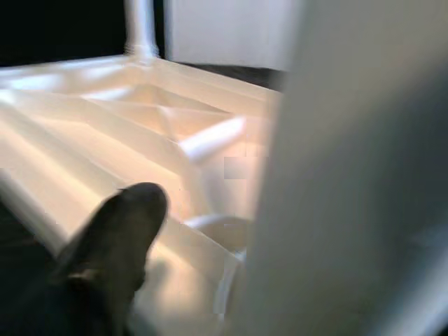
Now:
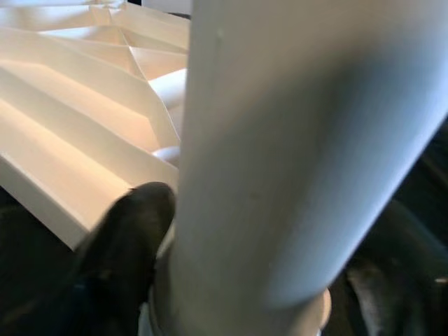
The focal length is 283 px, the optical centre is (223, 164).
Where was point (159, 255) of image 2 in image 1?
out of view
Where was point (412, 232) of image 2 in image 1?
out of view
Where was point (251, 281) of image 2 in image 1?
out of view
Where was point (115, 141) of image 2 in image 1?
hidden
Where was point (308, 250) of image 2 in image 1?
out of view
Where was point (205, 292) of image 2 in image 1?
out of view
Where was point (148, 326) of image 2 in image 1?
out of view
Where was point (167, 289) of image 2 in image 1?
out of view
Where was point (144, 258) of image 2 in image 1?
out of view
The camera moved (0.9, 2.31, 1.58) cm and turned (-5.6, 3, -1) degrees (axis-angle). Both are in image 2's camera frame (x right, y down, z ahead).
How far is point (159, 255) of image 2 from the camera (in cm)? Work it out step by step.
Same point in image 1: out of view, so can't triangulate
Depth ≈ 6.9 cm
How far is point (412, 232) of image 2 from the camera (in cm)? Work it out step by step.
Same point in image 1: out of view, so can't triangulate
Depth ≈ 6.0 cm
